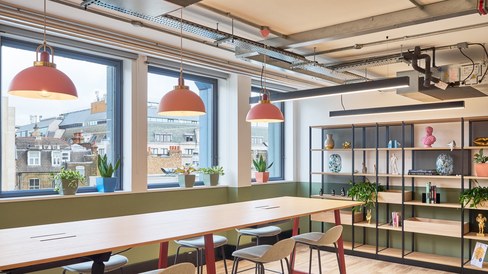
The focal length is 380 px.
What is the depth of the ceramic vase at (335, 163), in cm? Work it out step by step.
Edges: (334, 153), (334, 172)
Physical size ≈ 31.7 cm
Size in the image = 172 - 153 = 19 px
Depth = focal length · physical size / size in the image = 380 · 31.7 / 19 = 634.0 cm
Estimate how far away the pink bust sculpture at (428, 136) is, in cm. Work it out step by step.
Edges: (428, 126), (428, 147)
Physical size ≈ 30.3 cm
Size in the image = 147 - 126 = 21 px
Depth = focal length · physical size / size in the image = 380 · 30.3 / 21 = 548.3 cm
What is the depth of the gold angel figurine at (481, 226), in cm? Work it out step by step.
Edges: (481, 213), (479, 236)
Physical size ≈ 30.0 cm
Size in the image = √((481 - 479)² + (236 - 213)²) = 23 px
Depth = focal length · physical size / size in the image = 380 · 30.0 / 23 = 495.7 cm
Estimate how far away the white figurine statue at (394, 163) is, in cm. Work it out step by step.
Edges: (393, 153), (395, 174)
Physical size ≈ 32.1 cm
Size in the image = √((395 - 393)² + (174 - 153)²) = 21 px
Depth = focal length · physical size / size in the image = 380 · 32.1 / 21 = 580.9 cm
